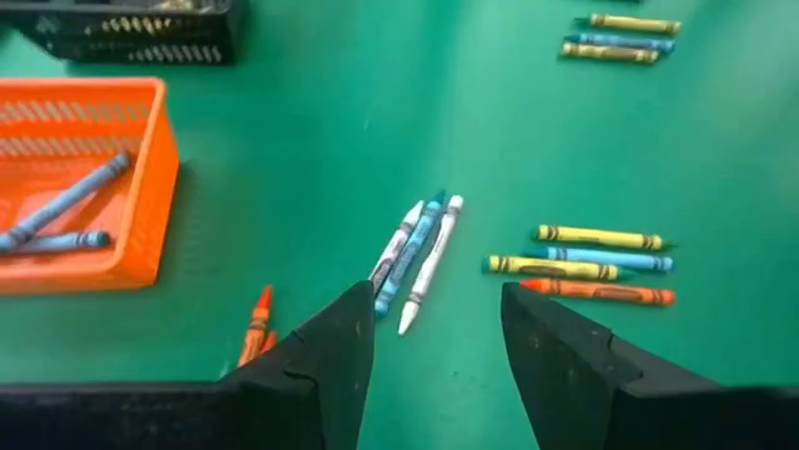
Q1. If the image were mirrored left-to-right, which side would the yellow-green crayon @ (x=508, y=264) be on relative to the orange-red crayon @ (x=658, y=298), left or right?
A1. right

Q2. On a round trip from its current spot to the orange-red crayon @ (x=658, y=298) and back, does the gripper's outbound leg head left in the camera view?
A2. no

